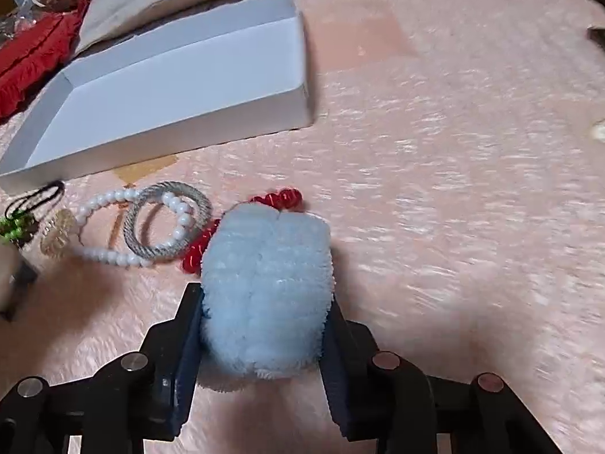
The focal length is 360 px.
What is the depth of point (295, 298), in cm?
9.7
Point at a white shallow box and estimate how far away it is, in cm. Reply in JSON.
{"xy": [214, 76], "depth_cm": 32.8}
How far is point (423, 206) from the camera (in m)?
0.178
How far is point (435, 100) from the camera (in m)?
0.223
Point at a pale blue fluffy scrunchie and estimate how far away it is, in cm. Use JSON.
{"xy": [265, 269], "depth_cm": 10.4}
